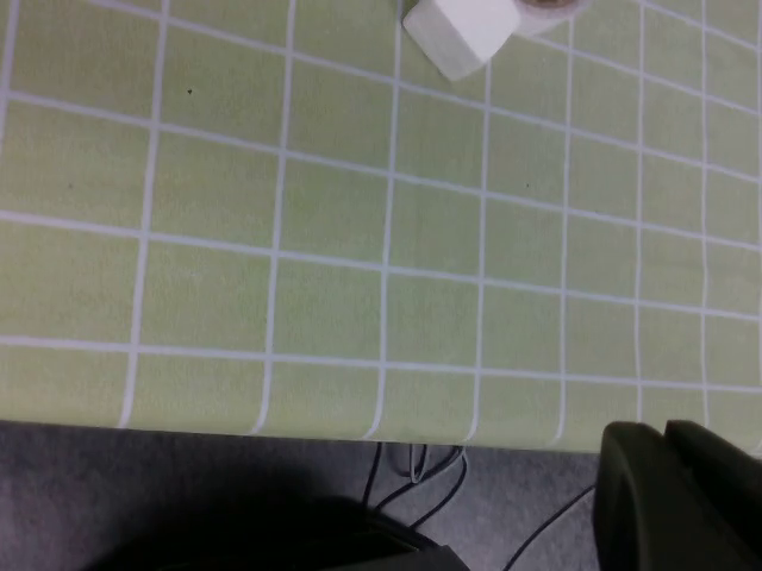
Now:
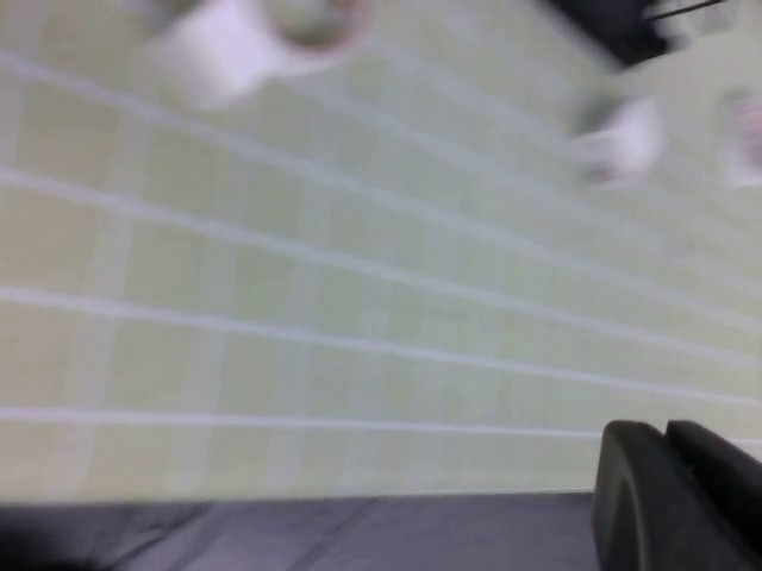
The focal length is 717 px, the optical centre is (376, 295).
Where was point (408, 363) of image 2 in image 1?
[701, 320]
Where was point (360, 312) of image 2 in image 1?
[647, 267]
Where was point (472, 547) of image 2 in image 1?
hidden
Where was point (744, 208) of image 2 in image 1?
out of view
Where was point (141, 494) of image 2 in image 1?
[447, 438]
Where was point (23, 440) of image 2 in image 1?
[353, 385]
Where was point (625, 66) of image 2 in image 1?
out of view
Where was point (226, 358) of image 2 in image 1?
[518, 314]
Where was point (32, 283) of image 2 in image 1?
[355, 246]
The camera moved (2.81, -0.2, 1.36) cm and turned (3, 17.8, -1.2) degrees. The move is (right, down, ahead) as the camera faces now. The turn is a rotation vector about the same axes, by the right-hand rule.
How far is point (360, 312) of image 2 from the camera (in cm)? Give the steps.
Match in image 1: (647, 267)
Lens distortion: small
Corrected for the turn = (647, 267) rotated by (-3, -17.8, 1.2) degrees = (412, 308)
Shift in x = 412 - 360 = 52 px
Pixels from centre = 412 - 376 = 36 px
Depth = (focal length × move right - pixels from centre × move ahead) / shift = (717 × 2.81 - 36 × 1.36) / 52 = (2014.77 - 48.96) / 52 = 1965.81 / 52 = 37.8 cm
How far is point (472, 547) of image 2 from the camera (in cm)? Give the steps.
Match in image 1: hidden, so can't triangulate
Depth ≈ 131.9 cm
